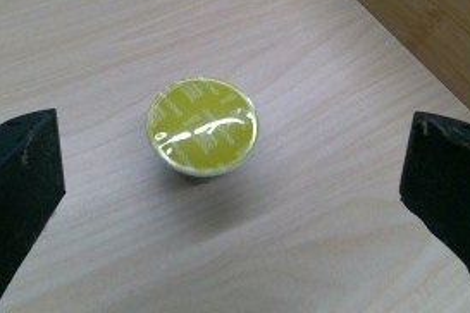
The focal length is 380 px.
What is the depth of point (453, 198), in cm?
7.9
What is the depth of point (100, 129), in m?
0.213
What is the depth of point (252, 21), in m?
0.262
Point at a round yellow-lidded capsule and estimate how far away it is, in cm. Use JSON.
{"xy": [202, 116], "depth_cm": 16.6}
